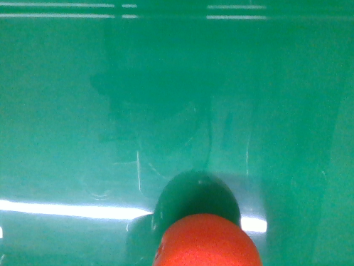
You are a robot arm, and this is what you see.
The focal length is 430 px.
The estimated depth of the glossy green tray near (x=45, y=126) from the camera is 292 mm.
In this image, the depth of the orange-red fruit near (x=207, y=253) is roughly 260 mm.
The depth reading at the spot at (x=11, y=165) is 298 mm.
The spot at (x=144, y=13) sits 275 mm from the camera.
